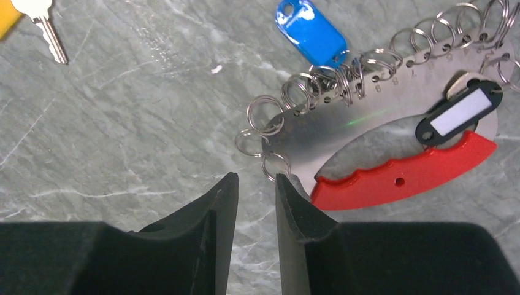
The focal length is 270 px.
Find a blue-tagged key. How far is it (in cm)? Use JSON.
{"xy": [308, 29], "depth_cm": 15.1}
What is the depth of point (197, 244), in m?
0.064
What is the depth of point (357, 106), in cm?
16.4
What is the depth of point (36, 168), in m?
0.216
